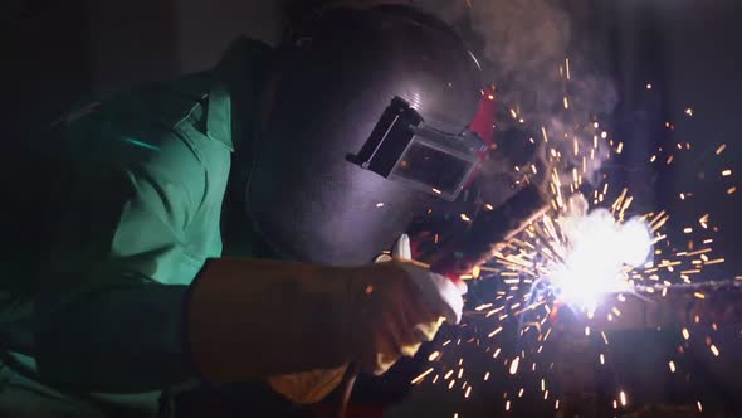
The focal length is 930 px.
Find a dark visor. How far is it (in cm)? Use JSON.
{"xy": [419, 152], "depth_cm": 109.9}
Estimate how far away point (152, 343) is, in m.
0.843
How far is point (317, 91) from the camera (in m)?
1.100
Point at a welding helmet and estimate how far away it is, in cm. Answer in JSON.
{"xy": [364, 131], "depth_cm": 109.0}
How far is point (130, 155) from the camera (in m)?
0.950
